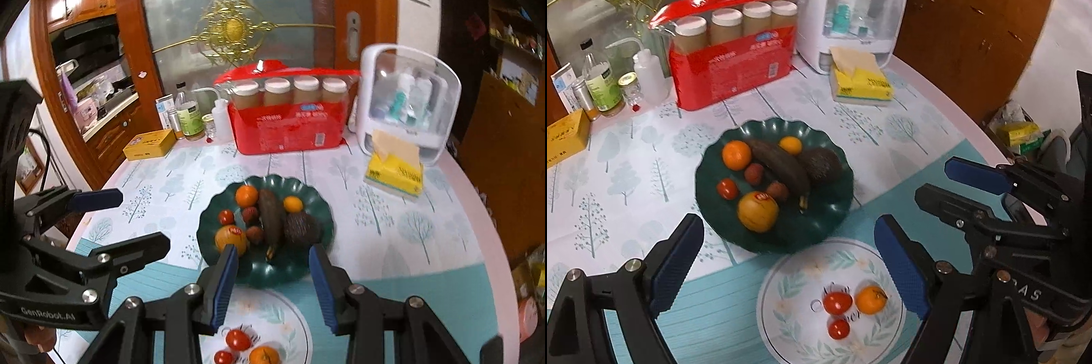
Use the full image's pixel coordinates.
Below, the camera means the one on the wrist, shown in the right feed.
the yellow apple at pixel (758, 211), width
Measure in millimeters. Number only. 53
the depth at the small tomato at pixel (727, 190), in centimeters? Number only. 33.2
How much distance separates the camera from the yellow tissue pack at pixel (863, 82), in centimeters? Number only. 47.8
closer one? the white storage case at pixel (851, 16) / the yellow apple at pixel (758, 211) yellow apple
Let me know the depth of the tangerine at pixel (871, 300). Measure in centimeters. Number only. 23.4
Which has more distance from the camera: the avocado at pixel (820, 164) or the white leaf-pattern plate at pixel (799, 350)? avocado
